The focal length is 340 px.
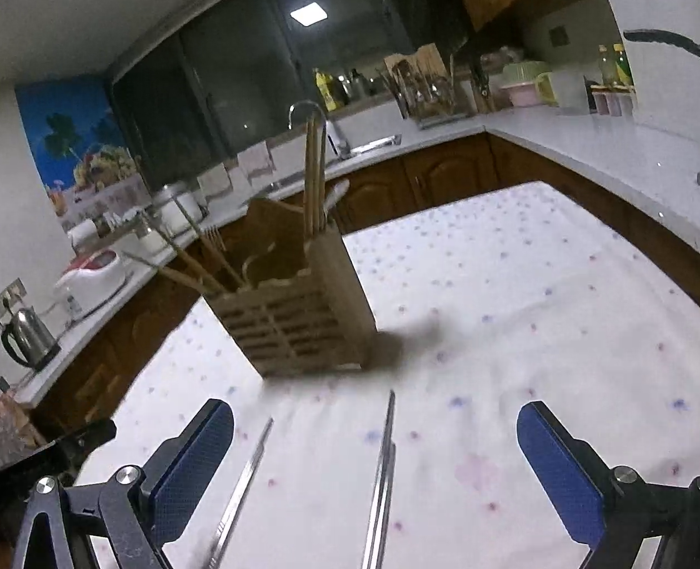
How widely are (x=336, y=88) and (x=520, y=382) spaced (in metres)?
1.832

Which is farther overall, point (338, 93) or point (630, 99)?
point (338, 93)

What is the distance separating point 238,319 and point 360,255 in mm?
284

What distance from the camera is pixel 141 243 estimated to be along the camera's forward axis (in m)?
1.584

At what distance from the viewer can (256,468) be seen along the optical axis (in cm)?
26.8

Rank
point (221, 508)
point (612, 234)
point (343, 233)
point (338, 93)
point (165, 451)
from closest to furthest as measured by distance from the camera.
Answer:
point (165, 451), point (221, 508), point (612, 234), point (343, 233), point (338, 93)

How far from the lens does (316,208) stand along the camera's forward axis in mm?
289

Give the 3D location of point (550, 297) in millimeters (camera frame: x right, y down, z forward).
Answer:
(198, 10, 299)

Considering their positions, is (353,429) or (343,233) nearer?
(353,429)

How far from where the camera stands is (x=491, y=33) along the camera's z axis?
142.9 cm

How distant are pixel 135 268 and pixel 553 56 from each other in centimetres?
232.0

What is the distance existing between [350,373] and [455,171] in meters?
1.139

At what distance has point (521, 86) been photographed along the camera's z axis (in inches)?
48.50

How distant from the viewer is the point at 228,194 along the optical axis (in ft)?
6.571

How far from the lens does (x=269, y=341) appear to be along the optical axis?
0.350 metres

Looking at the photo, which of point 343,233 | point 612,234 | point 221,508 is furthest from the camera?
point 343,233

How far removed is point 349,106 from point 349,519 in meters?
1.832

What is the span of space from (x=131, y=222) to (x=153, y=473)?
2.159m

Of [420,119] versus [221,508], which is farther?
[420,119]

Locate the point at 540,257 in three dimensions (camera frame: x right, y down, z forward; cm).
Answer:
(22.6, -3.5, 36.2)

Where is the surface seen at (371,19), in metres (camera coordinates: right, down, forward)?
(0.091, -1.532, 1.536)

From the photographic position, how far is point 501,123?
3.394ft

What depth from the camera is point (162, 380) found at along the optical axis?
0.478 meters
